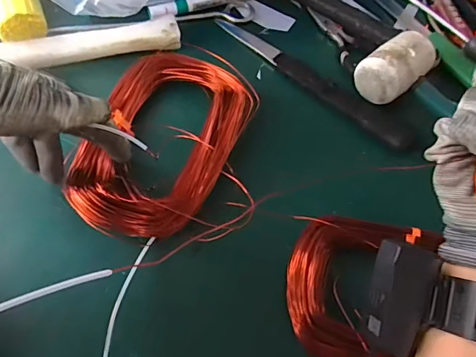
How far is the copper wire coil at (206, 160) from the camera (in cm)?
36.1
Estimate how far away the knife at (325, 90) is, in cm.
42.5
